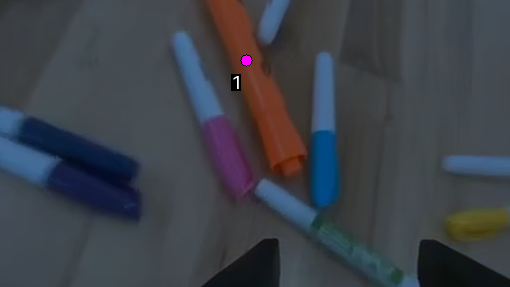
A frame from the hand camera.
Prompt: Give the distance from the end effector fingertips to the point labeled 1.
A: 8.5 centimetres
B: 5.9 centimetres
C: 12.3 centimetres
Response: C

